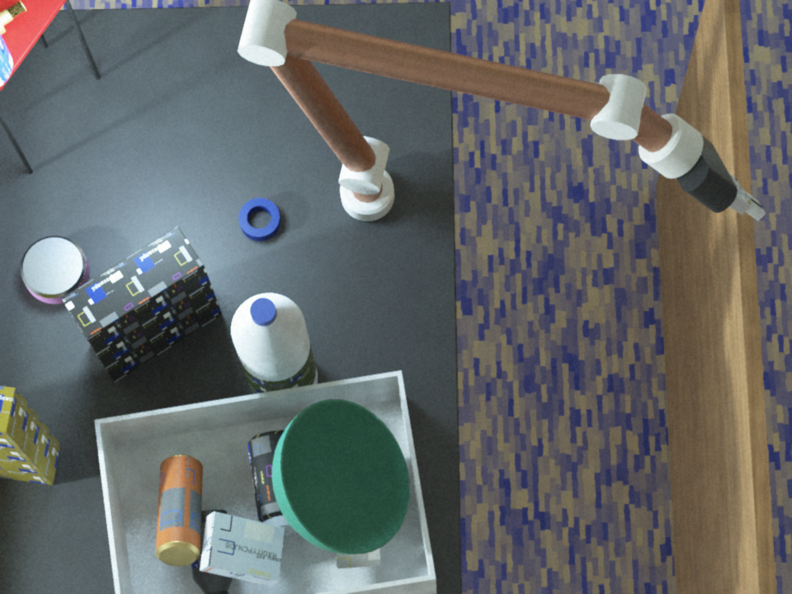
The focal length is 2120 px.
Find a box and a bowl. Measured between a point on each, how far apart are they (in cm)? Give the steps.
Box: at (242, 549), depth ≈ 256.4 cm
Bowl: at (341, 478), depth ≈ 259.8 cm
Offset across the image ≈ 14.4 cm
Depth offset = 259.8 − 256.4 = 3.4 cm
Total distance = √(offset across the image² + depth offset²) = √(14.4² + 3.4²) = 14.8 cm
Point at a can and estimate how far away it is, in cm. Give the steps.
Position in the image: (179, 511)
Edges: (177, 566), (181, 455)
Apparent span = √((181 − 177)² + (566 − 455)²) = 111 px
Real span ≈ 14.0 cm
Distance = focal length × real span ÷ apparent span = 2120 × 14.0 ÷ 111 = 267.4 cm
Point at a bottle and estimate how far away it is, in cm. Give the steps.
Position in the image: (273, 344)
Edges: (237, 351), (307, 334)
Apparent span = √((307 − 237)² + (351 − 334)²) = 72 px
Real span ≈ 8.4 cm
Distance = focal length × real span ÷ apparent span = 2120 × 8.4 ÷ 72 = 247.3 cm
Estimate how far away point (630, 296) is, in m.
3.562
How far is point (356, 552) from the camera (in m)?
2.495
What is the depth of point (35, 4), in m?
2.587
